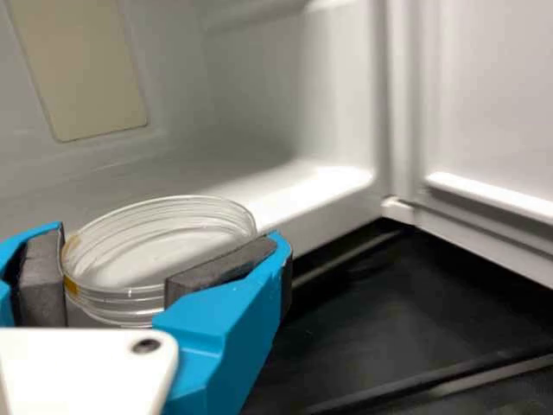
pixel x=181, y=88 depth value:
473 mm
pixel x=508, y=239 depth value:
214 mm
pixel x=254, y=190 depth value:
314 mm
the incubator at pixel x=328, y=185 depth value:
298 mm
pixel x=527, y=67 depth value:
177 mm
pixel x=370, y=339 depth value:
237 mm
